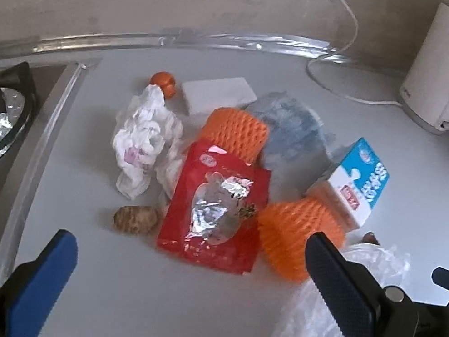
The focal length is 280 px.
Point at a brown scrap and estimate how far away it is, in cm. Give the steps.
Pixel: (136, 219)
Edge pixels: (113, 219), (160, 221)
Apparent span = √((160 − 113)² + (221 − 219)²) = 47 px
Physical span ≈ 4.4 cm
Depth = focal length × physical span ÷ apparent span = 280 × 4.4 ÷ 47 = 26.2 cm
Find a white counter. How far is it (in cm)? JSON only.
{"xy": [150, 319], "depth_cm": 20.8}
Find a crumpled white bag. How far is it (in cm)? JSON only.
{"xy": [145, 141], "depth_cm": 29.0}
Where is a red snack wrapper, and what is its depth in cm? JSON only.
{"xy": [218, 214], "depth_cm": 26.3}
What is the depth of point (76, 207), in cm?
27.7
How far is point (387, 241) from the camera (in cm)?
25.8
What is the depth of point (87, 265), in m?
0.24
